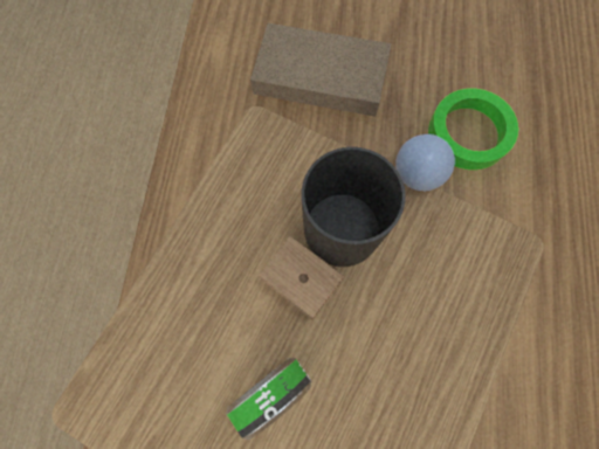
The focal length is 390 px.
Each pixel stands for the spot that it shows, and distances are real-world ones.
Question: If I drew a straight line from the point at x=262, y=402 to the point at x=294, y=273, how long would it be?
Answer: Roughly 5.0 inches

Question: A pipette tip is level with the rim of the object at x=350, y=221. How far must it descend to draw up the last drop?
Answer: Roughly 4.8 inches

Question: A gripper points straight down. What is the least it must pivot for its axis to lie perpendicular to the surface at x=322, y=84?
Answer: Roughly 0 degrees

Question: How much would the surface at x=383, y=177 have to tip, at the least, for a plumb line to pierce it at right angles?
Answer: Roughly 90 degrees

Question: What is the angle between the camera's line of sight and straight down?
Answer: Roughly 16 degrees

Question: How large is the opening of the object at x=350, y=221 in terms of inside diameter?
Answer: Roughly 3.6 inches

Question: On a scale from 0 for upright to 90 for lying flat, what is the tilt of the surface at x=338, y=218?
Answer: Roughly 90 degrees

